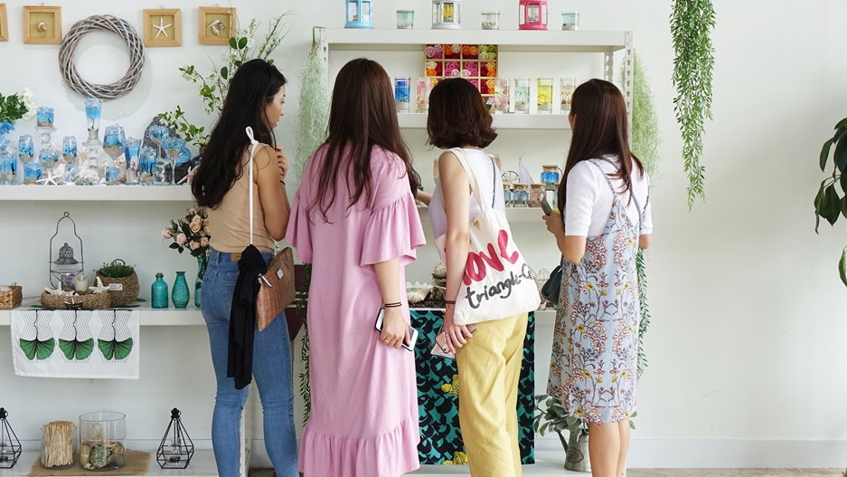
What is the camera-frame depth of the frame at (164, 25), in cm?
512.0
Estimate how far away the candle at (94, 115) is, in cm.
490.4
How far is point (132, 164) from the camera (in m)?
4.788
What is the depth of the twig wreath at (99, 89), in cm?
507.3
